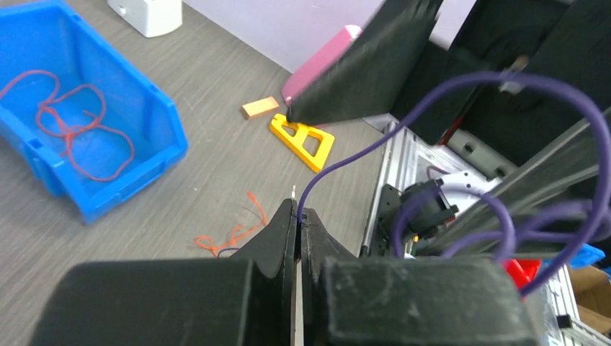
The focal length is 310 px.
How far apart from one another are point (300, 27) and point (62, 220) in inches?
22.32

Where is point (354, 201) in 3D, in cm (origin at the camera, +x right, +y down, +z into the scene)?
(9.5, 5.4, 60.4)

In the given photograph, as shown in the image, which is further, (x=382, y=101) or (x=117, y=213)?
(x=117, y=213)

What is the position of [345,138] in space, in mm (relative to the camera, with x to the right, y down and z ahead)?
(87, -77, 685)

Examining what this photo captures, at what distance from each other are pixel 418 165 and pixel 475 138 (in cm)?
61.0

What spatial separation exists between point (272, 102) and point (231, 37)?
194 mm

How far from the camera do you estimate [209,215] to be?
1.517ft

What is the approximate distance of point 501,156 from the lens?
159 millimetres

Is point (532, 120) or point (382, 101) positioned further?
point (382, 101)

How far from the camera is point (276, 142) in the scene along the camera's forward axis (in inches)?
23.25

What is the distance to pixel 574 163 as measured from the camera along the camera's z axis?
97 mm

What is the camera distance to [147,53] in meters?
0.557

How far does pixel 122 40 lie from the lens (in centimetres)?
54.7

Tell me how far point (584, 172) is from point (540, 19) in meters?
0.085

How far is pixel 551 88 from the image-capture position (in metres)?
0.125

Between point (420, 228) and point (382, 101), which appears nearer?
point (382, 101)

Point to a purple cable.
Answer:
(504, 74)

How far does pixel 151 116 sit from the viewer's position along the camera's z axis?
42.2 cm
